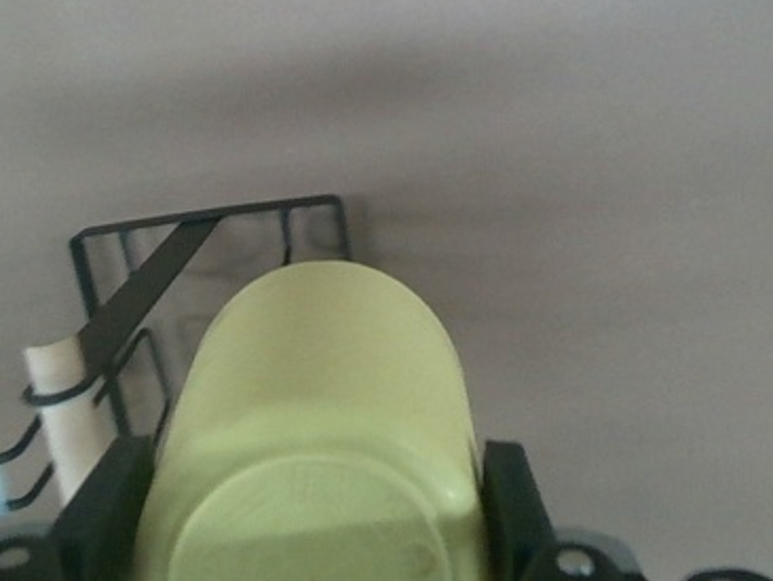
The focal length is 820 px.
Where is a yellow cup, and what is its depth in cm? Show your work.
Location: (313, 527)
Endpoints: (157, 473), (476, 473)
Apparent size = 476 - 157 = 319 px
Real size: about 5.1 cm
Depth = focal length * real size / apparent size = 820 * 5.1 / 319 = 13.1 cm
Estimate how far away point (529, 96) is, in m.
0.370
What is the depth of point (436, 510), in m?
0.125
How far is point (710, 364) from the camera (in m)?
0.397
